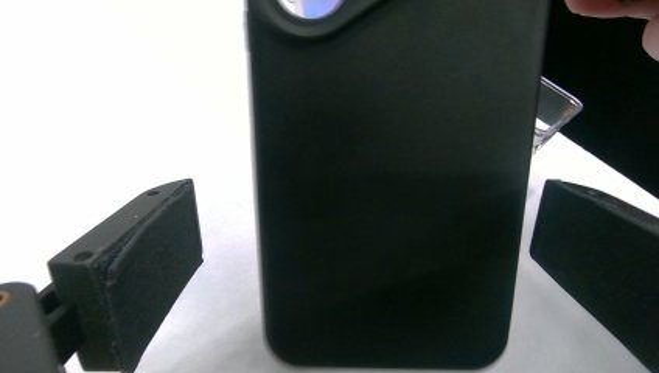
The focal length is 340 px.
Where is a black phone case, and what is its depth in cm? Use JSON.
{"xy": [394, 83], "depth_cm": 8.8}
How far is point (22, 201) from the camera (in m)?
0.147
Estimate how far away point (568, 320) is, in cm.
19.8
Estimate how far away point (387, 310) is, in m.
0.084
